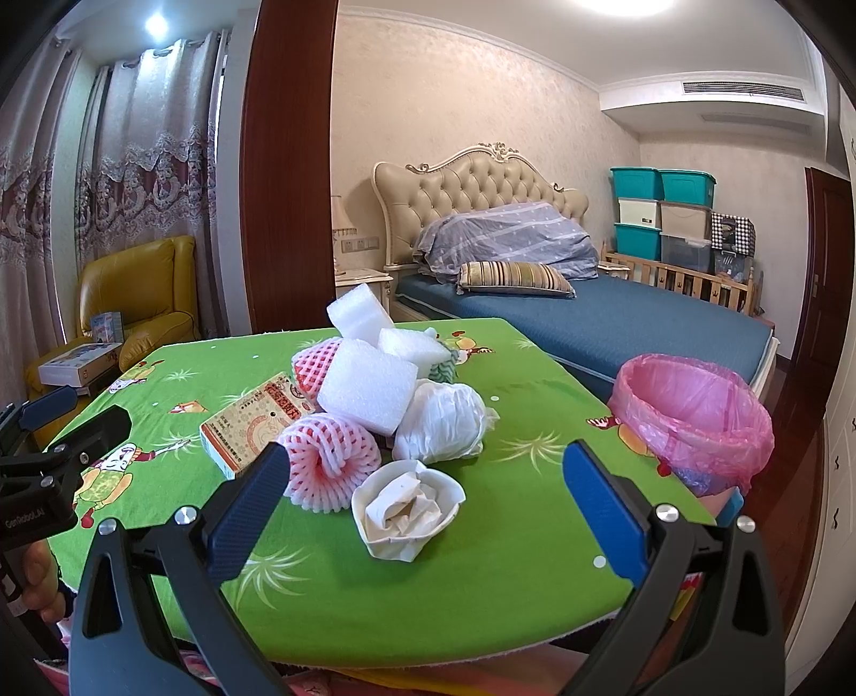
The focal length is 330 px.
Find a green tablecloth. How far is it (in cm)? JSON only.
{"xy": [508, 578], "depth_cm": 17.1}
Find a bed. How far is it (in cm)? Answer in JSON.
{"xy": [589, 315], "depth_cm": 117.2}
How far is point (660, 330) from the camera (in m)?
1.013
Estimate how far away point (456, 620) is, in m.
0.146
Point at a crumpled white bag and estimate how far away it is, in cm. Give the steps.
Location: (441, 423)
Opposite edges: (403, 417), (487, 430)
Span in the image = √((487 - 403)² + (430 - 417)²) = 85 px
Real span ≈ 6.3 cm
Depth = focal length · real span / span in the image = 330 · 6.3 / 85 = 24.5 cm
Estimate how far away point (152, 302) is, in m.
1.242
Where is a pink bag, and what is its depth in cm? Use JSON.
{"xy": [695, 417], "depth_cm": 38.1}
